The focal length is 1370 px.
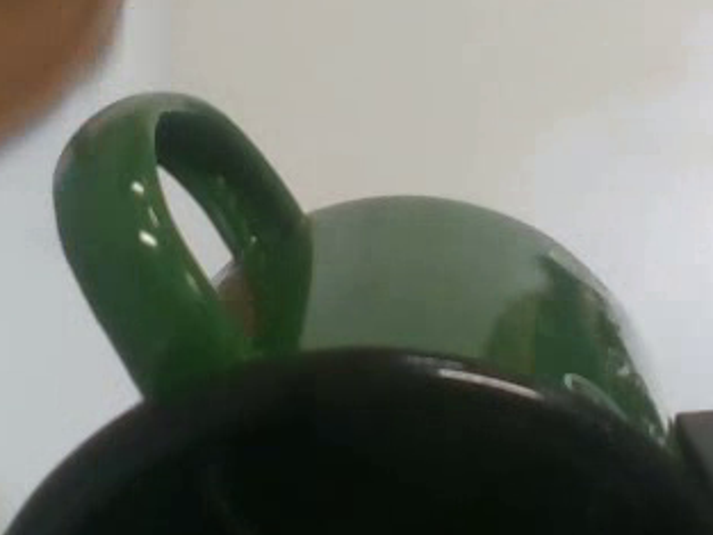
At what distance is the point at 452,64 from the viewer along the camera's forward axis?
0.418 meters

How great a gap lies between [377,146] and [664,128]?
8.6 centimetres

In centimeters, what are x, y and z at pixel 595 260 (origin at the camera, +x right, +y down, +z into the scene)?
(7.0, -0.2, 40.0)

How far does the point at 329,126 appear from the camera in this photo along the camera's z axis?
419mm

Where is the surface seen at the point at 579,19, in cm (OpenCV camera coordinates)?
(6.8, -7.6, 41.6)

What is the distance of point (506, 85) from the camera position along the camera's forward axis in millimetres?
415

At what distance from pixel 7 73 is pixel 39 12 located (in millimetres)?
21

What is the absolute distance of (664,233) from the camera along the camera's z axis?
15.72 inches

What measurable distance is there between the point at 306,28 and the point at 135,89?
0.056 metres

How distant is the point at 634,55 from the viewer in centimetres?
41.2

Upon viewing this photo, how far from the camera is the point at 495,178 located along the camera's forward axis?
0.409 meters

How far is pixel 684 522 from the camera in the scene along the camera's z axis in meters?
0.132

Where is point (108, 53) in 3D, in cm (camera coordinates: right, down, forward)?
(-7.7, -6.6, 43.2)

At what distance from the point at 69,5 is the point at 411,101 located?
0.106 metres

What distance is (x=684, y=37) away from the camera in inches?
16.17

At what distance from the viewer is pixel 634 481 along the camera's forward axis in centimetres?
13.2

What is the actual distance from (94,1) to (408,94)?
98 mm
